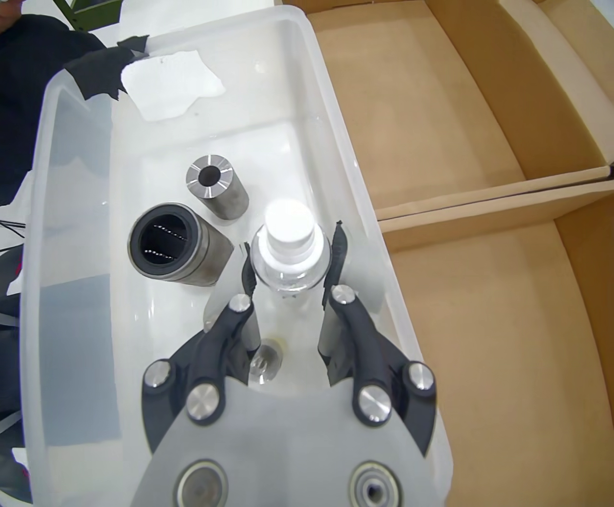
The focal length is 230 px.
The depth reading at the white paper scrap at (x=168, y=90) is 185 millimeters.
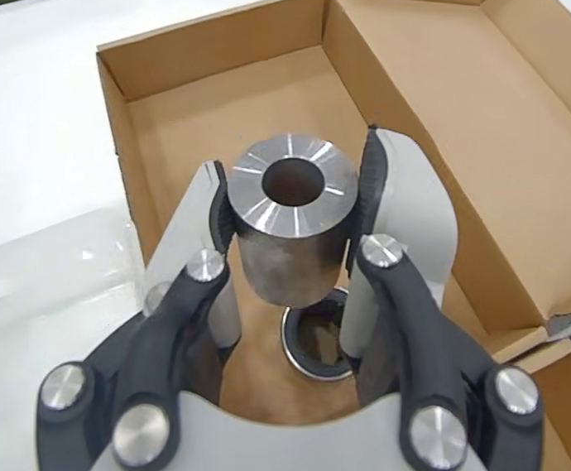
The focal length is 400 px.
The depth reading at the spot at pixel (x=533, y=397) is 70 millimeters.
